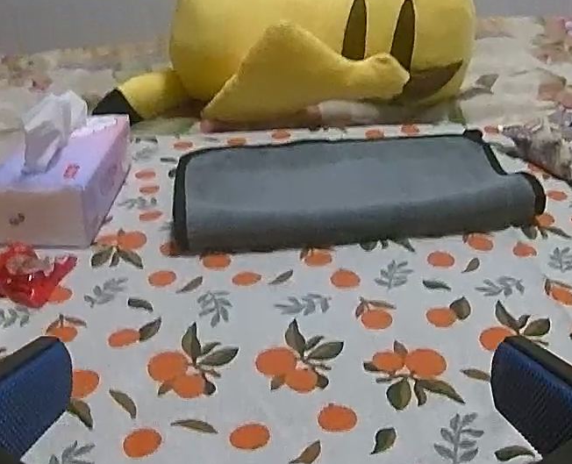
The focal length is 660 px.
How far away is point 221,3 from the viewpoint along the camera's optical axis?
73.6 cm

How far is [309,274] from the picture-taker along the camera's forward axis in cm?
47.5

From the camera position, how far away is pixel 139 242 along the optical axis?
0.52 meters

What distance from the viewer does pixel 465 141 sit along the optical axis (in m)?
0.66

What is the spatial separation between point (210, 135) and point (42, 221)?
0.26 metres

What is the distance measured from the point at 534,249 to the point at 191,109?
0.50m

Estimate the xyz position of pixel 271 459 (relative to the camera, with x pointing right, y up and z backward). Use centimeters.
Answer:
(-0.7, -11.8, -32.5)

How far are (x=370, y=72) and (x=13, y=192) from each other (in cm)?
42.6

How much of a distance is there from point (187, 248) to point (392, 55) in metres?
0.41

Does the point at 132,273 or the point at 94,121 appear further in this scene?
the point at 94,121

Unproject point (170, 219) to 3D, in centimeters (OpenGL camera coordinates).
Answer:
(-9.8, 1.0, -55.1)

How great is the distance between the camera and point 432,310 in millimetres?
433

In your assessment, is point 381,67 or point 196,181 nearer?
point 196,181

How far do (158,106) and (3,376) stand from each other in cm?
74.8

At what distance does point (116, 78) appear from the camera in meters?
0.97

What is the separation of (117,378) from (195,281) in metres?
0.11

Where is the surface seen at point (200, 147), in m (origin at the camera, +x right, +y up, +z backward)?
(-0.091, 0.089, -0.690)

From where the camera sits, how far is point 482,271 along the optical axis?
472mm

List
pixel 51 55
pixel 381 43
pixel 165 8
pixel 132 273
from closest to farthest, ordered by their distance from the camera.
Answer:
1. pixel 132 273
2. pixel 381 43
3. pixel 51 55
4. pixel 165 8

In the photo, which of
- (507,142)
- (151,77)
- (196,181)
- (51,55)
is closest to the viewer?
(196,181)

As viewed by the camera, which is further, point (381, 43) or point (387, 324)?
point (381, 43)

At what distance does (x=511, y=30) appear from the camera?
1100mm

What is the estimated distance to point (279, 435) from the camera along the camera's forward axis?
34.0 centimetres
